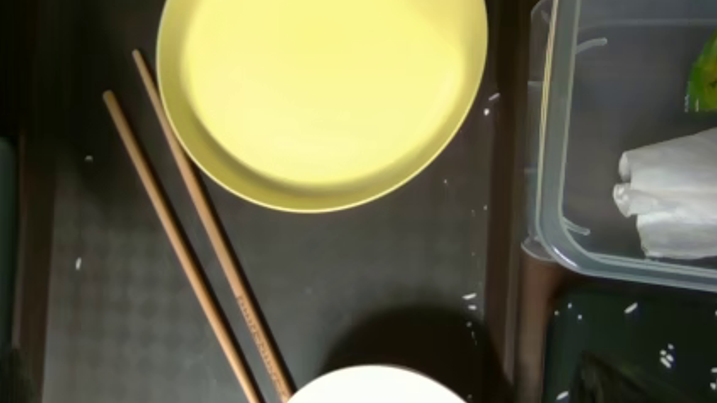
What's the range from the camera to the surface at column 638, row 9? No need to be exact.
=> About 284 millimetres.
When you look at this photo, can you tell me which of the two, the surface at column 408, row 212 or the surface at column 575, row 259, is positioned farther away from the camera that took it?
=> The surface at column 408, row 212.
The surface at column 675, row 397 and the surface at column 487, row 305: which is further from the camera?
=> The surface at column 487, row 305.
